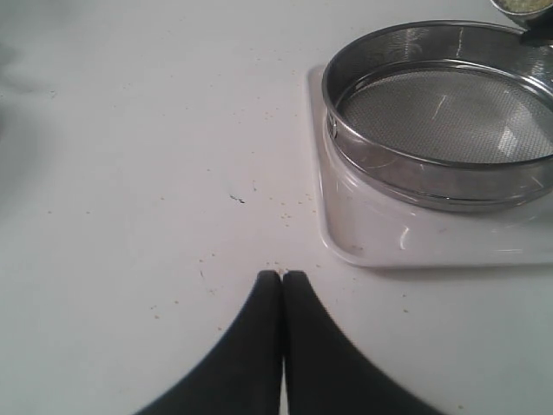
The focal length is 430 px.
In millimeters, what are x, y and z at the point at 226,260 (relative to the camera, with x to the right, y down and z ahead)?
(-34, 36, 287)

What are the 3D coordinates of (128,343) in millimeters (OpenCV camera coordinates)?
(-85, 77, 249)

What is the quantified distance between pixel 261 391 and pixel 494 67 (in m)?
0.422

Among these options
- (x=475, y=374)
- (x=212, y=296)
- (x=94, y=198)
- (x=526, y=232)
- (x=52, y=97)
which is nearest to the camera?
(x=475, y=374)

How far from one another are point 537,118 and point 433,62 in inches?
4.38

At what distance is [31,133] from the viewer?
39.7cm

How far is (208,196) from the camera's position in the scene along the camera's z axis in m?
0.329

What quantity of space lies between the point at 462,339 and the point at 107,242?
0.234m

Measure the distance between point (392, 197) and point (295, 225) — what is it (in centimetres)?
7.5

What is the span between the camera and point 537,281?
0.884ft

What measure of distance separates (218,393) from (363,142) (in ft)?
0.827

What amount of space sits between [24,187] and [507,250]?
0.360 metres

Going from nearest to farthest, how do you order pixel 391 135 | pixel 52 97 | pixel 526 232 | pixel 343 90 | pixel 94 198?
pixel 526 232
pixel 94 198
pixel 391 135
pixel 343 90
pixel 52 97

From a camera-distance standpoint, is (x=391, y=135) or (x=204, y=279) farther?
(x=391, y=135)

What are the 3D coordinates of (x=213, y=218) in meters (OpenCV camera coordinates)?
(-0.046, 0.008, 0.314)

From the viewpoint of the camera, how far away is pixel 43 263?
291 millimetres

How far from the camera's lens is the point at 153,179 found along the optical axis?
0.346m

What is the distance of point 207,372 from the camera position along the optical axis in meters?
0.072

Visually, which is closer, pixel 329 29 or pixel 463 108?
pixel 463 108

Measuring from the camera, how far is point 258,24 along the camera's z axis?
541 mm

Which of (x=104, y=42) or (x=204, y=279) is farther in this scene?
(x=104, y=42)

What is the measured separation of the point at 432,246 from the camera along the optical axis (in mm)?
288

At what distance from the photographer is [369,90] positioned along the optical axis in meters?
0.411
